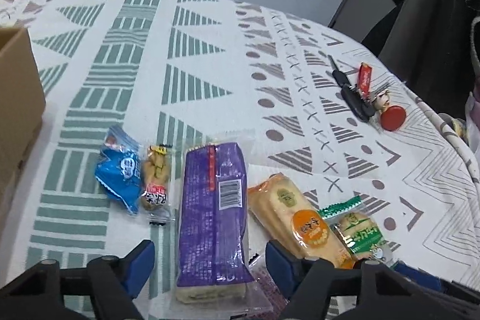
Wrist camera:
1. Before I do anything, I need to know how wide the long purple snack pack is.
About 1.7 inches
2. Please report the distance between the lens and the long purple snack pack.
About 7.4 inches
